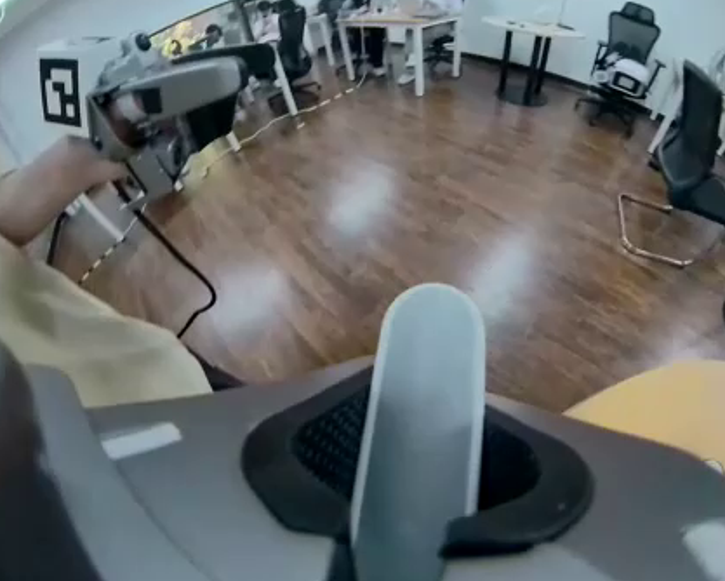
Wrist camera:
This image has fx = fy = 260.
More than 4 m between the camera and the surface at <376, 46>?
Nope.
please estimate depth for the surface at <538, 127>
1.52 m.
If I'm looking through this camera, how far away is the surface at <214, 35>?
1.81 m.
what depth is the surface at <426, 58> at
2.27 m.
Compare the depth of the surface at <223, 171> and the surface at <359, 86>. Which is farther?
The surface at <359, 86>.
